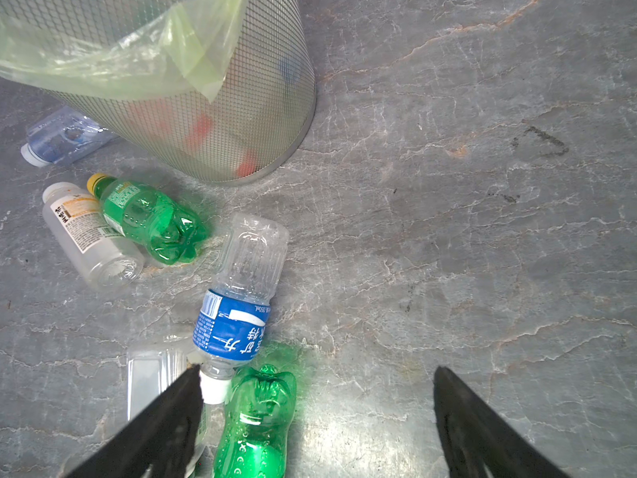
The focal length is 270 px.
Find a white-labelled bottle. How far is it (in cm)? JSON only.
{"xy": [106, 257], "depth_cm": 28.9}
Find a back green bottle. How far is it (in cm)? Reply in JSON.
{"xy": [162, 224], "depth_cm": 27.8}
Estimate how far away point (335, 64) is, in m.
0.344
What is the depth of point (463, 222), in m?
0.269
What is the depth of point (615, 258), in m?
0.236
